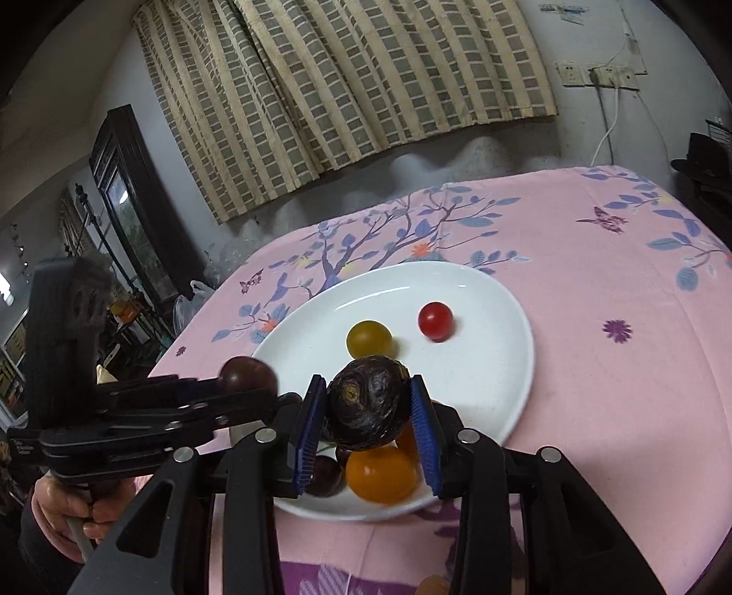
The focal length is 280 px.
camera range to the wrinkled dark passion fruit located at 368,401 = 0.12 m
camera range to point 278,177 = 0.87 m
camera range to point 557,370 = 0.16 m
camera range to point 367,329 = 0.23 m
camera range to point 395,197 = 0.96 m
